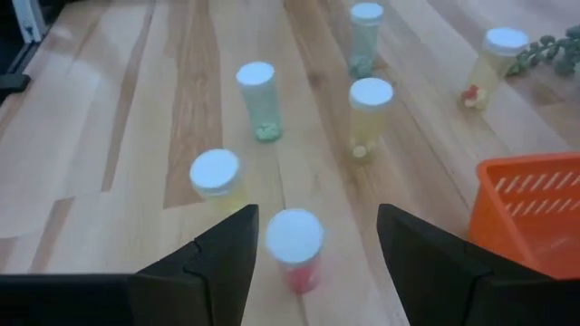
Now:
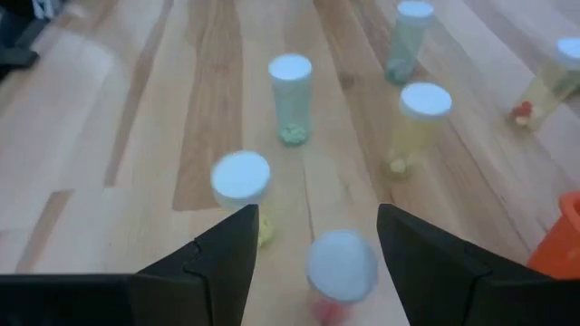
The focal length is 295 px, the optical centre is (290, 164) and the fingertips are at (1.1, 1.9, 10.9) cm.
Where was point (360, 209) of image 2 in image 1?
[327, 194]
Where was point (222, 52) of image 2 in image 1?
[200, 62]
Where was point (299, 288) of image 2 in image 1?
[268, 261]
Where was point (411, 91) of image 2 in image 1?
[359, 86]
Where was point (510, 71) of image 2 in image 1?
[461, 57]
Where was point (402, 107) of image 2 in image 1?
[352, 101]
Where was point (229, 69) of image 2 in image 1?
[207, 77]
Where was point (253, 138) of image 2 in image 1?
[231, 137]
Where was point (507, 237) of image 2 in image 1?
[454, 205]
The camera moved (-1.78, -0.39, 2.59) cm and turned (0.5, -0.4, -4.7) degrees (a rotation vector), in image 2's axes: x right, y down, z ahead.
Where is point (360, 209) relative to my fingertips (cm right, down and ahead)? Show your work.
Same point in image 1: (327, 194)
Lens distortion: small
Corrected for the turn = (327, 194) rotated by (-0.5, 0.4, 4.7) degrees = (326, 200)
Parallax in x = 326 - 360 = -34 px
Pixels from centre = 326 - 290 = 36 px
Depth = (focal length * move right - pixels from centre * move ahead) / parallax = (295 * (-1.78) - 36 * 2.59) / (-34) = (-525.1 - 93.24) / (-34) = -618.34 / (-34) = 18.2 cm
Right of the camera = (x - centre x) * depth / focal length = (360 - 290) * 18.2 / 295 = 4.3 cm
Down from the camera = (y - centre y) * depth / focal length = (209 - 164) * 18.2 / 295 = 2.8 cm
From the fingertips = (right, down, depth) - fingertips = (4.3, 2.8, 18.2) - (1.1, 1.9, 10.9) = (3.2, 0.9, 7.3) cm
Would closing now pinch that exact spot? no
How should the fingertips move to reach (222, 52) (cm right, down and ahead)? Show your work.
Same point in image 1: (200, 62)
Lens distortion: small
Corrected for the turn = (200, 62) rotated by (-0.5, 0.4, 4.7) degrees = (211, 58)
Parallax in x = 211 - 222 = -11 px
Pixels from centre = 211 - 290 = -79 px
Depth = (focal length * move right - pixels from centre * move ahead) / parallax = (295 * (-1.78) - (-79) * 2.59) / (-11) = (-525.1 - (-204.61)) / (-11) = -320.49 / (-11) = 29.1 cm
Right of the camera = (x - centre x) * depth / focal length = (222 - 290) * 29.1 / 295 = -6.7 cm
Down from the camera = (y - centre y) * depth / focal length = (52 - 164) * 29.1 / 295 = -11.0 cm
From the fingertips = (right, down, depth) - fingertips = (-6.7, -11.0, 29.1) - (1.1, 1.9, 10.9) = (-7.8, -12.9, 18.2) cm
Would closing now pinch that exact spot? no
